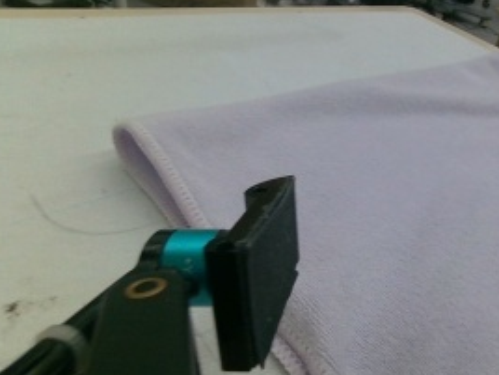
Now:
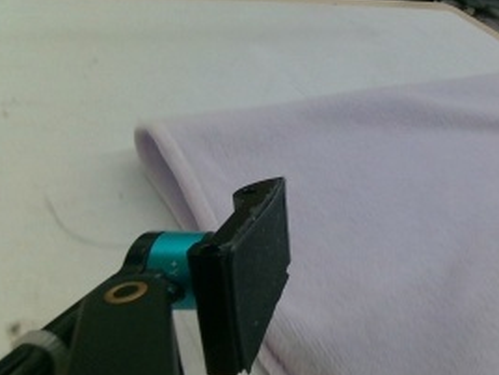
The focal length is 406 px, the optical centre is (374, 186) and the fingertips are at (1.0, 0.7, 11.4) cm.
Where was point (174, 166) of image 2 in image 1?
[152, 157]
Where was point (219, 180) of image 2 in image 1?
[196, 167]
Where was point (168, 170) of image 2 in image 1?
[147, 162]
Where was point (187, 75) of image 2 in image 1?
[159, 81]
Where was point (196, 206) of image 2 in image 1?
[175, 191]
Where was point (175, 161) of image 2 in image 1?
[153, 152]
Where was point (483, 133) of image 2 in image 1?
[447, 116]
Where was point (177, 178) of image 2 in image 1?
[156, 167]
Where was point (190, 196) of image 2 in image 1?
[169, 183]
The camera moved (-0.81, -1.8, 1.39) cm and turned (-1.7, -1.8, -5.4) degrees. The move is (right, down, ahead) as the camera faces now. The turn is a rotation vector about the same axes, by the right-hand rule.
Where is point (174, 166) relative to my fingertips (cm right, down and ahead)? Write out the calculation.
Match in image 1: (152, 157)
Lens distortion: small
Corrected for the turn = (152, 157) rotated by (1.7, 1.8, 5.4) degrees = (172, 126)
Disparity in y = 126 - 166 = -40 px
Pixels from centre = 126 - 186 = -60 px
Depth = (focal length * move down - pixels from centre * move ahead) / disparity = (406 * (-1.8) - (-60) * 1.39) / (-40) = (-730.8 - (-83.4)) / (-40) = -647.4 / (-40) = 16.2 cm
Right of the camera = (x - centre x) * depth / focal length = (174 - 374) * 16.2 / 406 = -8.0 cm
Down from the camera = (y - centre y) * depth / focal length = (166 - 186) * 16.2 / 406 = -0.8 cm
From the fingertips = (right, down, depth) - fingertips = (-8.0, -0.8, 16.2) - (1.0, 0.7, 11.4) = (-9.0, -1.5, 4.8) cm
Is that point where the fingertips would close? no
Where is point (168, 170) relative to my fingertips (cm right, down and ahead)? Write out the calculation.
Match in image 1: (147, 162)
Lens distortion: small
Corrected for the turn = (147, 162) rotated by (1.7, 1.8, 5.4) degrees = (167, 130)
Disparity in y = 130 - 170 = -40 px
Pixels from centre = 130 - 186 = -56 px
Depth = (focal length * move down - pixels from centre * move ahead) / disparity = (406 * (-1.8) - (-56) * 1.39) / (-40) = (-730.8 - (-77.84)) / (-40) = -652.96 / (-40) = 16.3 cm
Right of the camera = (x - centre x) * depth / focal length = (168 - 374) * 16.3 / 406 = -8.3 cm
Down from the camera = (y - centre y) * depth / focal length = (170 - 186) * 16.3 / 406 = -0.6 cm
From the fingertips = (right, down, depth) - fingertips = (-8.3, -0.6, 16.3) - (1.0, 0.7, 11.4) = (-9.3, -1.3, 4.9) cm
Is that point where the fingertips would close? no
